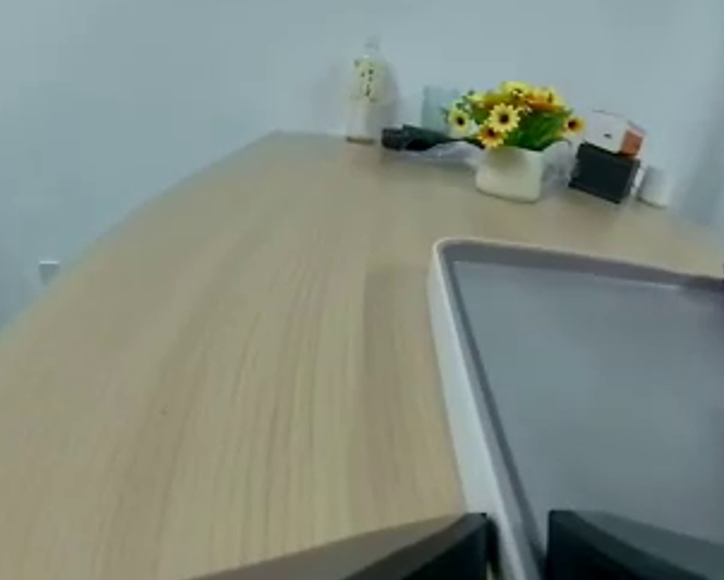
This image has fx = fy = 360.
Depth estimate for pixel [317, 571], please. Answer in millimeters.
Roughly 68mm.
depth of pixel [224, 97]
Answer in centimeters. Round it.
Approximately 82cm.
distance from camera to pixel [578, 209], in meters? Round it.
Around 0.52m.
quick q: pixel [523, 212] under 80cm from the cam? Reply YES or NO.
YES
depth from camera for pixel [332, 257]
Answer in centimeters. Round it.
Somewhere near 30cm.
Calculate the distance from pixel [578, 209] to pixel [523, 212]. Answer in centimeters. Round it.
Around 15cm, point to point.
